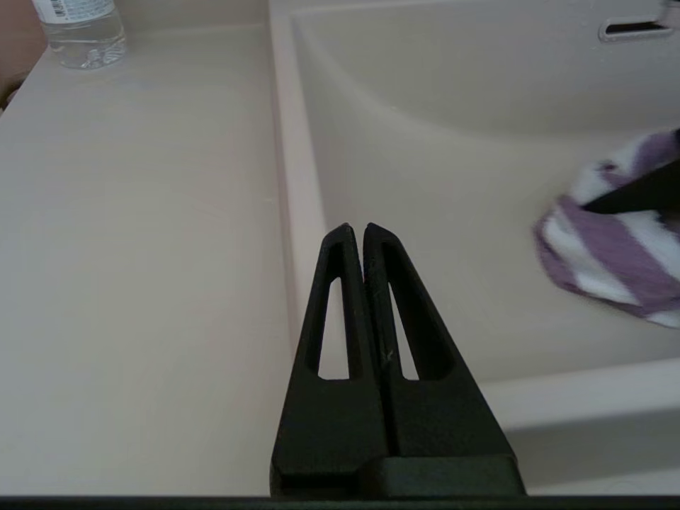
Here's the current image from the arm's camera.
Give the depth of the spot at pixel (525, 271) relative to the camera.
about 13.0 inches
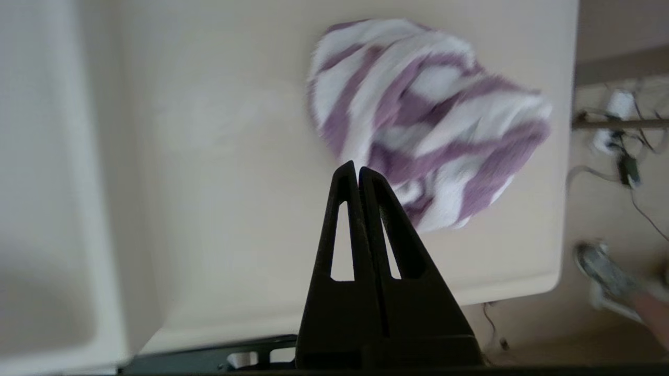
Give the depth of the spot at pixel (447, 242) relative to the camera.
about 12.4 inches
